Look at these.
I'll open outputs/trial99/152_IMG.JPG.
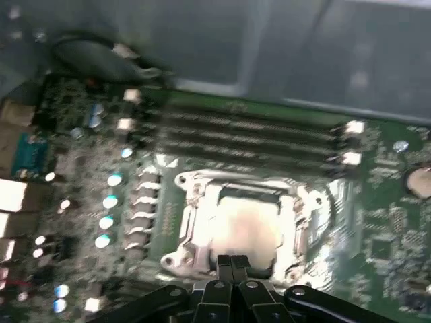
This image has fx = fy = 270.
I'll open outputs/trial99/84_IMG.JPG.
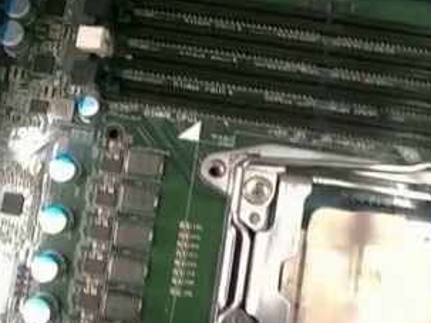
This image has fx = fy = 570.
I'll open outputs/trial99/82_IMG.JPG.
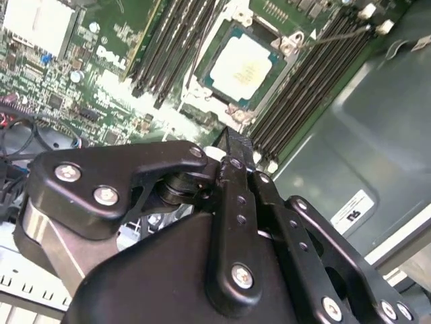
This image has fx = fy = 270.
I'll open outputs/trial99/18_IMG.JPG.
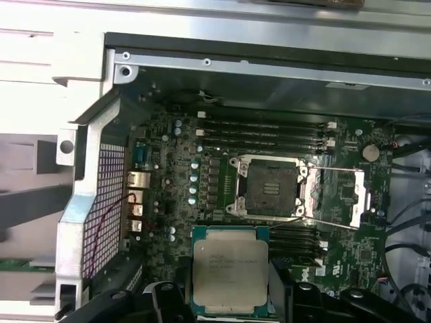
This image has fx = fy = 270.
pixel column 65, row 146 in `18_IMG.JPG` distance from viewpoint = 0.179 m.
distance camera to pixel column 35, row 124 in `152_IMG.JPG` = 0.175 m.
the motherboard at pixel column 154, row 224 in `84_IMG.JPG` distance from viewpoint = 0.168 m.
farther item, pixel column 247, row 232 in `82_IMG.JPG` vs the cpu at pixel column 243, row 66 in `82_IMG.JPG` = The cpu at pixel column 243, row 66 in `82_IMG.JPG`.
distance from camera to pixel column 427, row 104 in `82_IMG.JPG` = 0.166 m.
